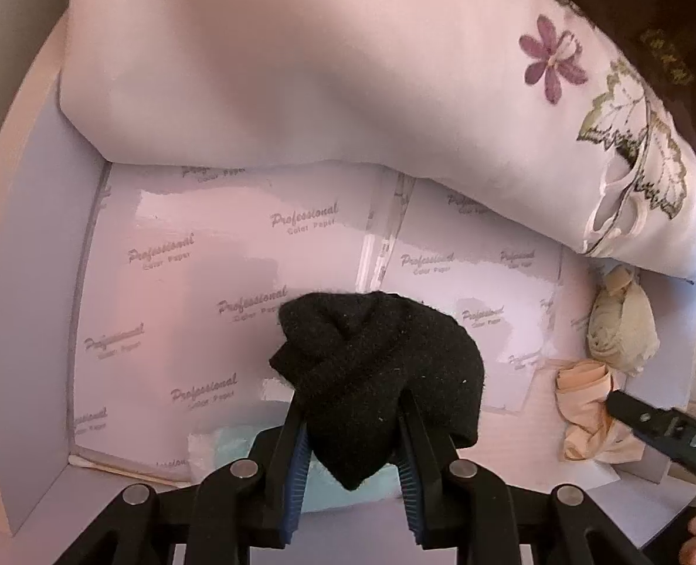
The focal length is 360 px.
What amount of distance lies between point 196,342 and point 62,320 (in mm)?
63

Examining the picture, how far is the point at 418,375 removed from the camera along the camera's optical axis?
0.353 ft

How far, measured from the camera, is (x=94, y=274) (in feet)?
0.400

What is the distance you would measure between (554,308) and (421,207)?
0.109 metres

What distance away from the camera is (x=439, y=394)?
0.355 feet

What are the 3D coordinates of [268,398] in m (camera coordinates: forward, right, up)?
(0.146, -0.034, -0.049)

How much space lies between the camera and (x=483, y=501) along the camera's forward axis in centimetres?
5.9

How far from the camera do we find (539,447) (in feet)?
0.640

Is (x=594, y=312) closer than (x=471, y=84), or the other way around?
(x=471, y=84)

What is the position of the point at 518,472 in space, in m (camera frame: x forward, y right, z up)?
(0.190, 0.110, -0.121)

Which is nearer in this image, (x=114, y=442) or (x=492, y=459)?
(x=114, y=442)

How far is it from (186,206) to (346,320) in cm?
8.1

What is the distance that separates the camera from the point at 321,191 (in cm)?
15.3

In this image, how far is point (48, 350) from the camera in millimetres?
113

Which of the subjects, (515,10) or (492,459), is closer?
(515,10)

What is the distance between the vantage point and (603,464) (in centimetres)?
23.1

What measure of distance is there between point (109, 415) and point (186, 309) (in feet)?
0.200

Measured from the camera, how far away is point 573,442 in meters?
0.208

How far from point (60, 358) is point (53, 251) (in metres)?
0.046

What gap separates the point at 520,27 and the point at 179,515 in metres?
0.162

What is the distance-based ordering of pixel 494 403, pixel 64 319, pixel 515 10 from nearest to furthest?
pixel 515 10 → pixel 64 319 → pixel 494 403

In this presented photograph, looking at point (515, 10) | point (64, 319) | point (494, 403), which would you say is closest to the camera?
point (515, 10)

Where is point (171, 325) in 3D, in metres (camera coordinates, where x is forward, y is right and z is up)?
(0.133, -0.072, -0.017)
